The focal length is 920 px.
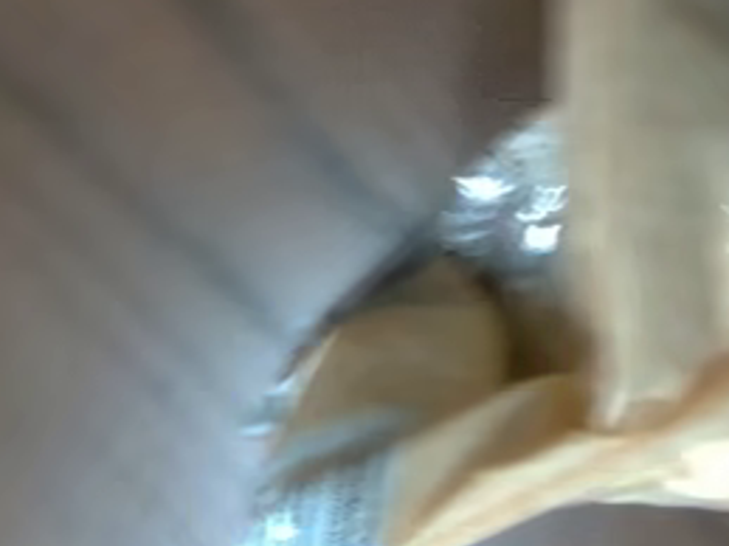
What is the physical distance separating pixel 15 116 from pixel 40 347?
0.062 meters

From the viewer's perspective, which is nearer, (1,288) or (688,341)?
(688,341)

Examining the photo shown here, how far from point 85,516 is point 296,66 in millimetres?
139

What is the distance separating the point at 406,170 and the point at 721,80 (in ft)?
0.263

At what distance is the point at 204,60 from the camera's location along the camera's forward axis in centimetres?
21.7

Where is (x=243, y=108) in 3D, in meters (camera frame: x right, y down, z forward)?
(-0.029, -0.039, 0.217)

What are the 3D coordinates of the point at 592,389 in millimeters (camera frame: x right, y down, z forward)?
(39, 20, 157)

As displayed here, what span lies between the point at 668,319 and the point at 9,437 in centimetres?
18.6

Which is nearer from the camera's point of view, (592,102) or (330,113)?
(592,102)

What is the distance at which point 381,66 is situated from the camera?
20.8 cm

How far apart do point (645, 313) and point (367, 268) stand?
0.082m

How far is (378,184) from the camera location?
214mm

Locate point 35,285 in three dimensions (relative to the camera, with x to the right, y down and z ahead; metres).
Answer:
(-0.089, 0.003, 0.242)

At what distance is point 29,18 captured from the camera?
0.226 metres

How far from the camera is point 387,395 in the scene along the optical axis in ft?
0.570

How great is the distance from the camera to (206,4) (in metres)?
0.214

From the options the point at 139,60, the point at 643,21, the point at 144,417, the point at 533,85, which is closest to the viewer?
the point at 643,21

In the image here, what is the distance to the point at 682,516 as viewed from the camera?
21.4 centimetres

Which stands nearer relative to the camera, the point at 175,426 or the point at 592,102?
the point at 592,102

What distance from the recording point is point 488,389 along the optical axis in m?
0.179

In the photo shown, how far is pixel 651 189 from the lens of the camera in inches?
5.89

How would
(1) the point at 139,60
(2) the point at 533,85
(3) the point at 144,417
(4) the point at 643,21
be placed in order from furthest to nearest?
(3) the point at 144,417 → (1) the point at 139,60 → (2) the point at 533,85 → (4) the point at 643,21

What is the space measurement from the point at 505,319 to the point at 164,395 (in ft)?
0.307
